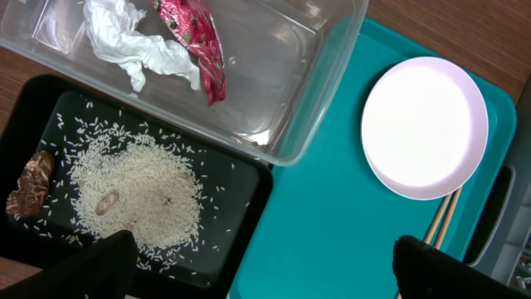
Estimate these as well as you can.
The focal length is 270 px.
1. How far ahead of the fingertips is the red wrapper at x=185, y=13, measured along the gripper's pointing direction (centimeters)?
24.5 cm.
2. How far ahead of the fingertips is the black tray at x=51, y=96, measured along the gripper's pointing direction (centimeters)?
21.6 cm.
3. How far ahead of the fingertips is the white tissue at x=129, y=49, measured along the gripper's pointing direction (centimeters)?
21.7 cm.
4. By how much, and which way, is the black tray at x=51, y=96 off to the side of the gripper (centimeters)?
Something like 23.6 cm left.
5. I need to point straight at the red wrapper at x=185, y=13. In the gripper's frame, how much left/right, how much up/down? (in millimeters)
Move the gripper 86 mm left and 77 mm up.
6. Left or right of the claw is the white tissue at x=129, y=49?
My answer: left.
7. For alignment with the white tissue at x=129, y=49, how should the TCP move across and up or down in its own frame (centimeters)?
Go 13.9 cm left and 4.5 cm up.
